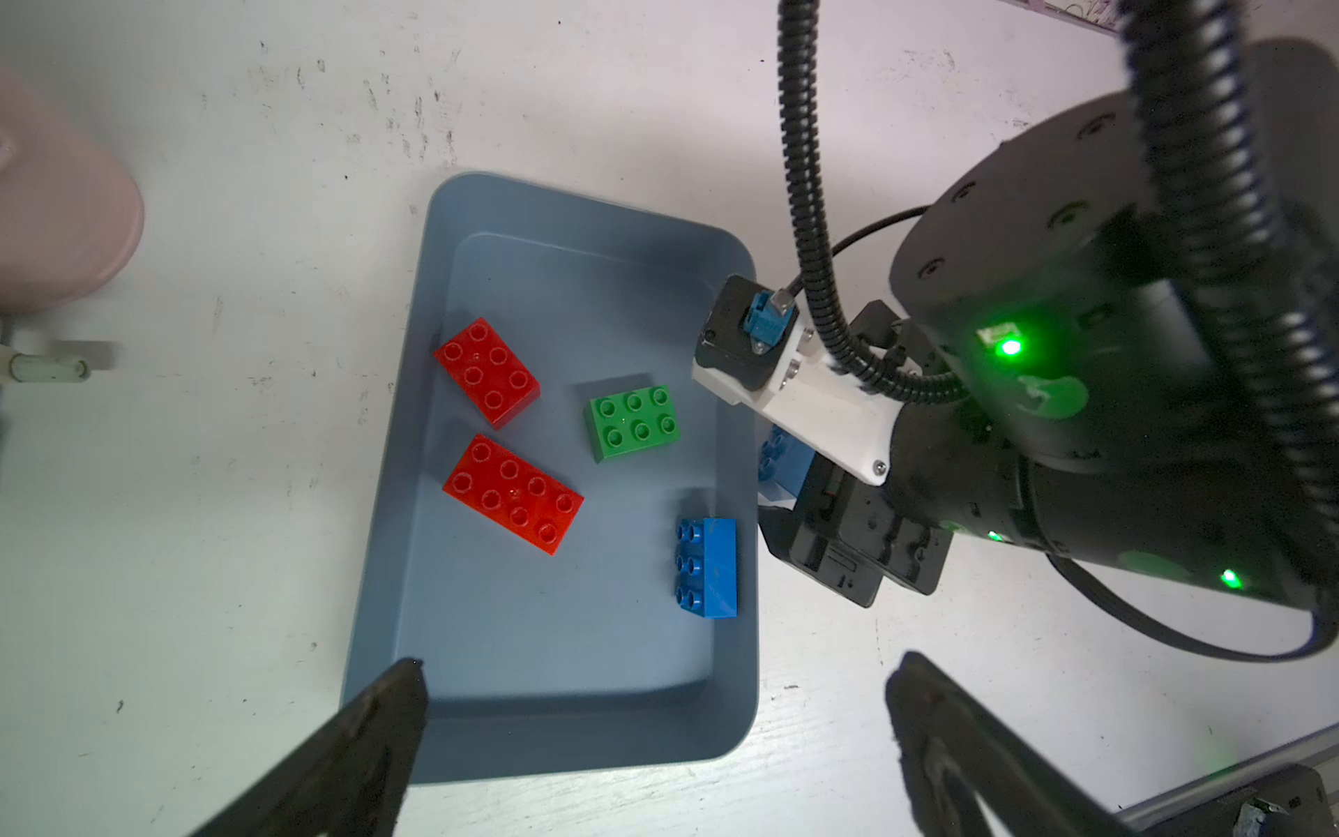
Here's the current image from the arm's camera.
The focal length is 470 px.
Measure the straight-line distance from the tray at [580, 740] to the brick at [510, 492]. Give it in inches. approx. 4.6 in
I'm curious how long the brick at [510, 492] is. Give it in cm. approx. 6.4 cm
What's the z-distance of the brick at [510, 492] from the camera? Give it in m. approx. 0.239 m
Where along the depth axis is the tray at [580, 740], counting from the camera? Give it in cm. approx. 22.7 cm
